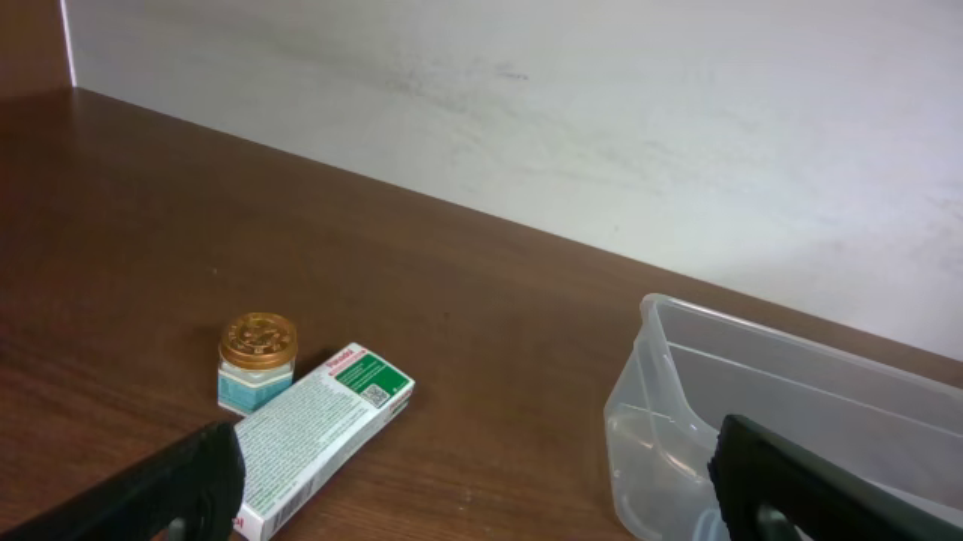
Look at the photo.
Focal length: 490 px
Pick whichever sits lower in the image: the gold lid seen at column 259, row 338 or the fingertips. The fingertips
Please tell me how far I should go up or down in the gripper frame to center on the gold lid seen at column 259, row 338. 78mm down
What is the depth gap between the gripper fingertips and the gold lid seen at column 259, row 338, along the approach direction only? 152mm
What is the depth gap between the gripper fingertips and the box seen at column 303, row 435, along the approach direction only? 115mm
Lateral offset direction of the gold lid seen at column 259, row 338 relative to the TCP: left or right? Left
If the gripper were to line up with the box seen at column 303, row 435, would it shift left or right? Left
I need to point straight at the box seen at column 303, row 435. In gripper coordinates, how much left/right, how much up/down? 91mm left / 112mm down
